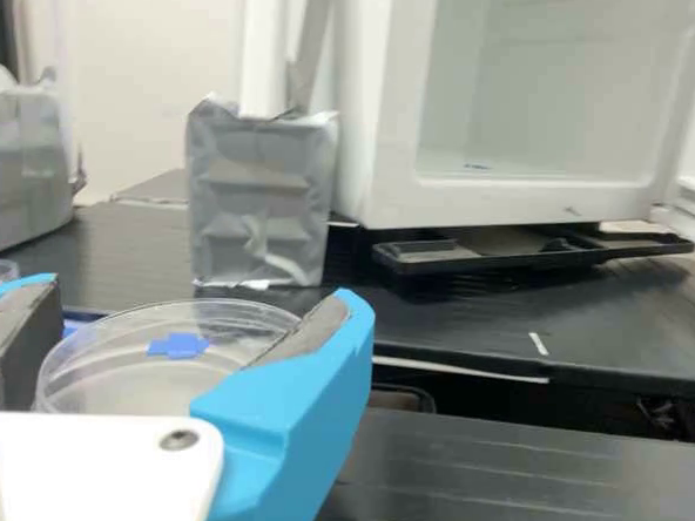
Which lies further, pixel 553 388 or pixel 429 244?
pixel 429 244

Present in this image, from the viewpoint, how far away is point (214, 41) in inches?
44.22

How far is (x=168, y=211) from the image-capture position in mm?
541

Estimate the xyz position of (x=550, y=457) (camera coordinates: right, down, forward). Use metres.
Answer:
(0.077, 0.075, 0.198)

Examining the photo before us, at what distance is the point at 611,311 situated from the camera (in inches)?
13.81

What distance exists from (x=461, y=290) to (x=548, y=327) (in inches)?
2.63

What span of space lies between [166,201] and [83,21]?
2.564 ft

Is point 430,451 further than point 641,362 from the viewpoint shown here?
No

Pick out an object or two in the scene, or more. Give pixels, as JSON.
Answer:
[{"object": "clear lid", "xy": [119, 360]}]

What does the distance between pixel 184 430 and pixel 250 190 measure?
272mm

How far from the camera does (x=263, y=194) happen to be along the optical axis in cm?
33.2

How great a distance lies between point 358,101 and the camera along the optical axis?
34.9 cm

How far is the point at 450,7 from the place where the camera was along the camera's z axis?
635 mm

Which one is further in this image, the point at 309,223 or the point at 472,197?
the point at 472,197

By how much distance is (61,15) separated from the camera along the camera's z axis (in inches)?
12.71

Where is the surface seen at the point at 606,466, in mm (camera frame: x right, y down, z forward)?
(97, 78, 197)

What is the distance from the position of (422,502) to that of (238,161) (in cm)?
22.9

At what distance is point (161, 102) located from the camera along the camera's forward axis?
1.165 m
